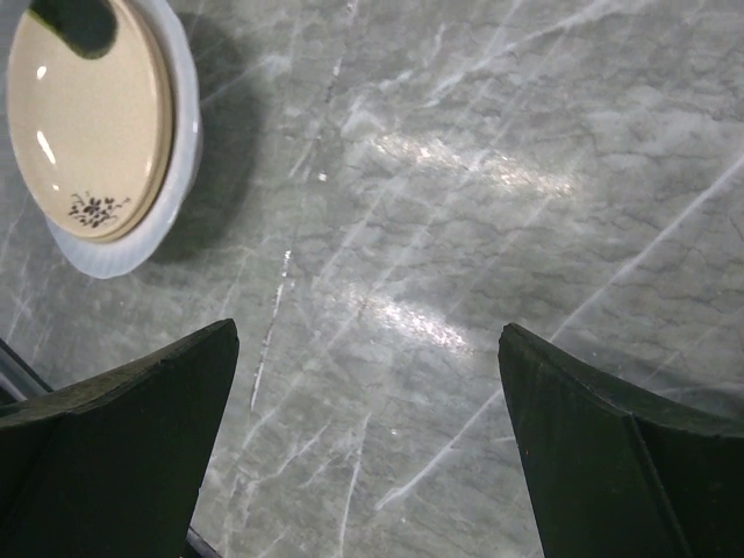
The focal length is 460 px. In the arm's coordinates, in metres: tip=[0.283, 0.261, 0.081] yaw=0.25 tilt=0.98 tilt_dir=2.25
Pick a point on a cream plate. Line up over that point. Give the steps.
Cream plate: pixel (91, 121)
Spot straight below the gripper: (452, 315)
Gap right in the image ≈ -0.232 m
Gap up in the image ≈ 0.117 m
Image right, in the arm's axes = (cos(yaw), sin(yaw)) = (cos(0.25), sin(0.25)) = (0.969, 0.247)
Image up, in the arm's axes = (-sin(yaw), cos(yaw)) = (-0.247, 0.969)
Move = gap right × image right + gap up × image up = -0.232 × (0.969, 0.247) + 0.117 × (-0.247, 0.969) = (-0.254, 0.056) m
Goal = tip + move = (0.283, 0.261) + (-0.254, 0.056) = (0.029, 0.317) m
Distance to move = √((-0.254)² + 0.056²) = 0.260 m
Lined up to begin with (within 0.02 m)? 0.260 ≥ 0.02, so no
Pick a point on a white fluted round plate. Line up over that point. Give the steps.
White fluted round plate: pixel (114, 258)
Spot straight below the gripper: (452, 315)
Gap right in the image ≈ -0.208 m
Gap up in the image ≈ 0.027 m
Image right, in the arm's axes = (cos(yaw), sin(yaw)) = (cos(0.25), sin(0.25)) = (0.969, 0.247)
Image up, in the arm's axes = (-sin(yaw), cos(yaw)) = (-0.247, 0.969)
Move = gap right × image right + gap up × image up = -0.208 × (0.969, 0.247) + 0.027 × (-0.247, 0.969) = (-0.208, -0.025) m
Goal = tip + move = (0.283, 0.261) + (-0.208, -0.025) = (0.075, 0.236) m
Distance to move = √((-0.208)² + (-0.025)²) = 0.209 m
Lined up to begin with (within 0.02 m)? 0.209 ≥ 0.02, so no
